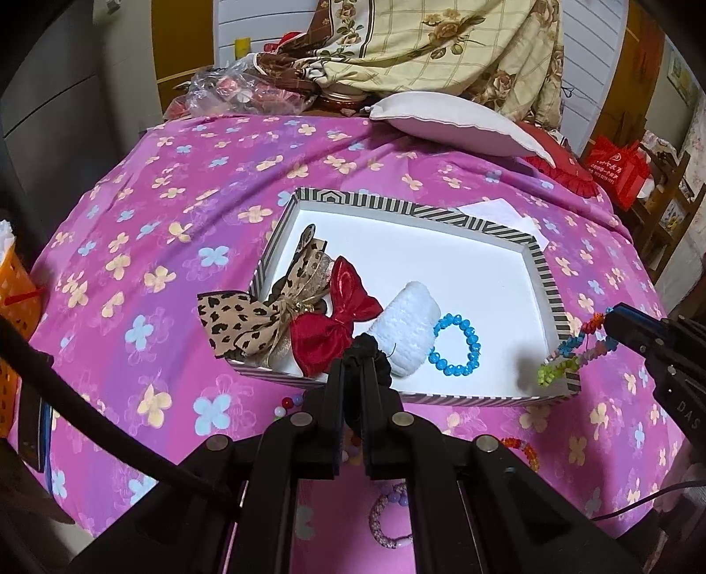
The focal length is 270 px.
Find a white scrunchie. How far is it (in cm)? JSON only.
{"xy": [406, 327], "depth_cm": 20.3}
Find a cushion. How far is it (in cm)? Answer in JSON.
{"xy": [455, 119], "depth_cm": 41.0}
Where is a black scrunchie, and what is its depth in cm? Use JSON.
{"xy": [375, 351], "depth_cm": 12.8}
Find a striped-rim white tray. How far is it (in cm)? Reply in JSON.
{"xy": [545, 274], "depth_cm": 28.5}
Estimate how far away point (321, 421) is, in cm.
7.7
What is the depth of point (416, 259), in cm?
31.0
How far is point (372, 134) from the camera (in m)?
0.503
